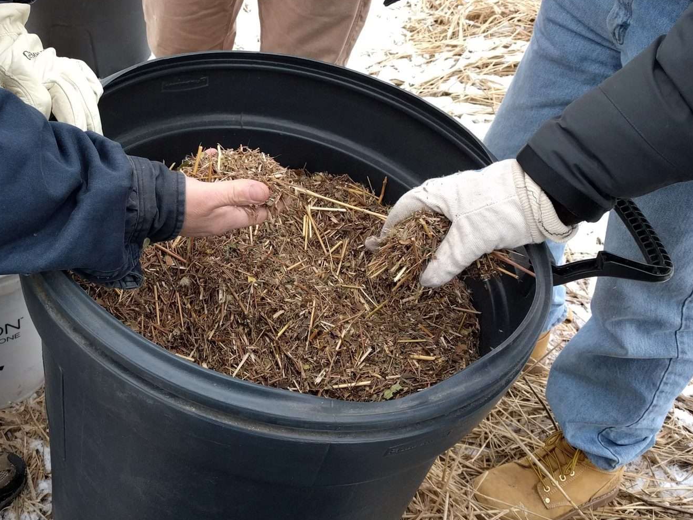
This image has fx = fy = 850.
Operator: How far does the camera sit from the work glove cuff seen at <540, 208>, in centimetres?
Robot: 90.1
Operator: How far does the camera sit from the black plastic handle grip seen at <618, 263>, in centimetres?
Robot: 86.5
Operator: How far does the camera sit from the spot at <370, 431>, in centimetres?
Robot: 73.9
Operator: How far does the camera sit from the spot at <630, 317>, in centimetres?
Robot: 112.4
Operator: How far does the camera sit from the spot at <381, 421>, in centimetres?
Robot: 73.4
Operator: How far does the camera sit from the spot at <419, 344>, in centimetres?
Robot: 97.9
